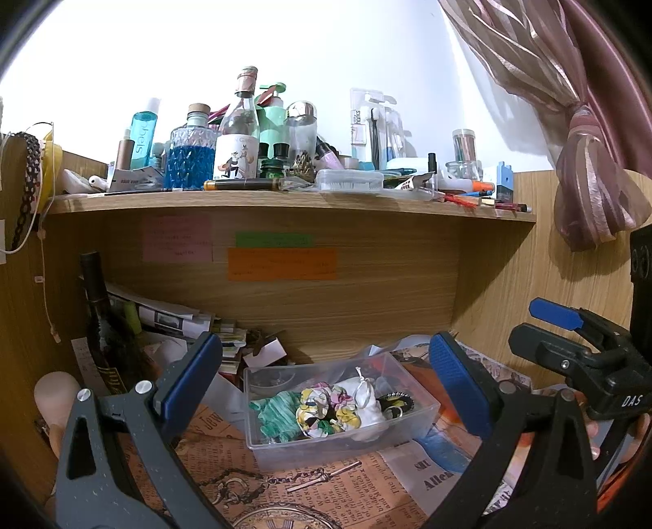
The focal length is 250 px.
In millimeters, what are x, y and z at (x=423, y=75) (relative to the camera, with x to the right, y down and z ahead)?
(252, -483, 471)

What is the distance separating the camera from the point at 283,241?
0.455 m

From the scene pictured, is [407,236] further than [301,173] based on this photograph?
Yes

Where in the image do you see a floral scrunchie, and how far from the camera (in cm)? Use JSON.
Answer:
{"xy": [322, 411], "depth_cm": 25.9}

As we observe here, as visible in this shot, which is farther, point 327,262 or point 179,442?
point 327,262

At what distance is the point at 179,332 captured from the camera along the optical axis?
0.307 m

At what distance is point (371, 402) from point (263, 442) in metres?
0.142

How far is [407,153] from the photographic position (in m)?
0.501

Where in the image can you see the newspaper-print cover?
(351, 492)

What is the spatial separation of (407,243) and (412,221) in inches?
1.91

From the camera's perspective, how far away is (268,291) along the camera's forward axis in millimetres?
464

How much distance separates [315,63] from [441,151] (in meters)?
0.361

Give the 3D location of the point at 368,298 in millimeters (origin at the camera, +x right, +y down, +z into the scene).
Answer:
(92, 75, 518)

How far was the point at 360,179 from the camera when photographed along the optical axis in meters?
0.225

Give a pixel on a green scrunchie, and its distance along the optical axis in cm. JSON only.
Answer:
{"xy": [274, 414], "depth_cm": 26.3}

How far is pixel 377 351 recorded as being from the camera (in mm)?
536

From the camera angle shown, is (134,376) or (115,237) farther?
(115,237)

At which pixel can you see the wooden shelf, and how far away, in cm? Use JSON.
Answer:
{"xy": [285, 202], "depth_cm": 23.1}

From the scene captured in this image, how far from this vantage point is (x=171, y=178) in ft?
0.743

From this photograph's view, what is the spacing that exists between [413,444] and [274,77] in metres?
0.705

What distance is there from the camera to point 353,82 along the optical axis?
442 mm
